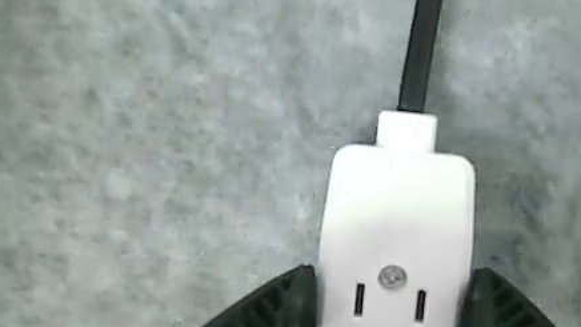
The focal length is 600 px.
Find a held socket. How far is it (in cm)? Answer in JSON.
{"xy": [399, 212], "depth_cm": 11.8}
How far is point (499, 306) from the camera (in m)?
0.112
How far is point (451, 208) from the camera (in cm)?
11.8
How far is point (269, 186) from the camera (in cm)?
13.4
